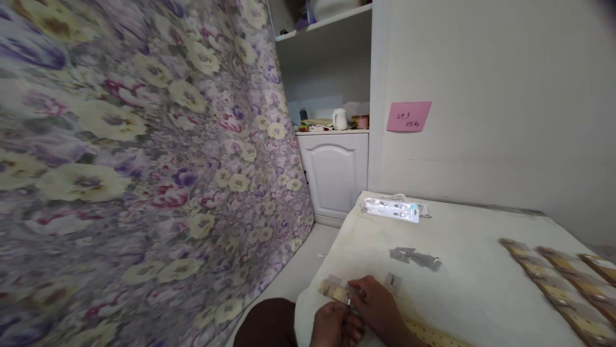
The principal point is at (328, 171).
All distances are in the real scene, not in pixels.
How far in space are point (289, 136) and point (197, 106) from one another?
14.84 inches

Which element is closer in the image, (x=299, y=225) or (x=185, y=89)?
(x=185, y=89)

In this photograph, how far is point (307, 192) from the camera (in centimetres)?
101.7

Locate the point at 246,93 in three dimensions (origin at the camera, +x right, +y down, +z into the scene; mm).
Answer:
(-329, -418, 628)

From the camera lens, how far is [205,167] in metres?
0.503

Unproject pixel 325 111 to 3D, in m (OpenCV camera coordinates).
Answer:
(-0.023, -0.606, 1.189)

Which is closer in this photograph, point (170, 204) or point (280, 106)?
point (170, 204)

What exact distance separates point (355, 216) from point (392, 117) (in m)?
0.561

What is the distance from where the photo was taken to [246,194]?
0.685m

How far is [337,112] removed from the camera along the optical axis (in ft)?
2.578

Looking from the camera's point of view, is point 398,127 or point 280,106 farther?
point 280,106

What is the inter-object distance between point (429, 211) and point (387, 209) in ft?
0.594

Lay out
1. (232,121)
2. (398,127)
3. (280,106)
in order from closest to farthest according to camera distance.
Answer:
(232,121)
(398,127)
(280,106)

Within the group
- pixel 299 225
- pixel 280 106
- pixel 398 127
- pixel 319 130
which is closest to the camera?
pixel 398 127

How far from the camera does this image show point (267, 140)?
756 mm

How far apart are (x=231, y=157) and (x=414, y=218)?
2.566 ft

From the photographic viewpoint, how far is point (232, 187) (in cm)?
61.0

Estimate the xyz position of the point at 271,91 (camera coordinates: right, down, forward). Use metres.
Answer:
(-0.251, -0.466, 0.683)

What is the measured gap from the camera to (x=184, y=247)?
18.21 inches

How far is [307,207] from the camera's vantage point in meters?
1.069

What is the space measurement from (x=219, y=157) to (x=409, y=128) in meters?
0.741

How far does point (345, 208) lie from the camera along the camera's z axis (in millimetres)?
1029

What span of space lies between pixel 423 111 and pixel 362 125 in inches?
11.10
